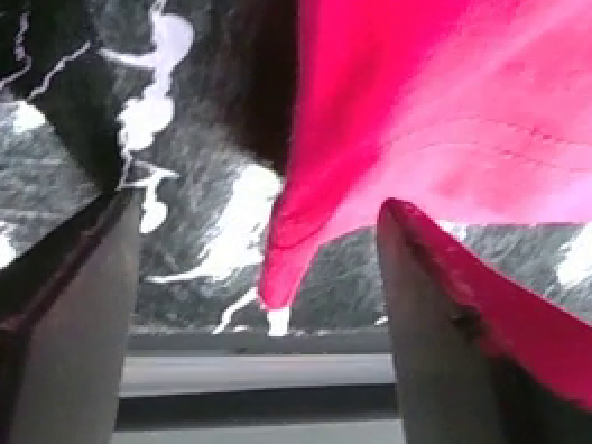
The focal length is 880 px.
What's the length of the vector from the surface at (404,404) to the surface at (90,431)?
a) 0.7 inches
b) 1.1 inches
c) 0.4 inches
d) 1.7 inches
d)
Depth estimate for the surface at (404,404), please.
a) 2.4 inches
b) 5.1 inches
b)
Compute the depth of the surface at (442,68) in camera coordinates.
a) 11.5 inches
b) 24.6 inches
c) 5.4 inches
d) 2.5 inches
c)
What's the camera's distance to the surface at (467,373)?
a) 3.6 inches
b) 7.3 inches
a)
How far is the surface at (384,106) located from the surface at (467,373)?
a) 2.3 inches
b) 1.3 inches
a)
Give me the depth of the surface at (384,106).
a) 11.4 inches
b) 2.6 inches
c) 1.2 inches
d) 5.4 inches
d)
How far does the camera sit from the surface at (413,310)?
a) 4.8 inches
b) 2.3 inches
a)
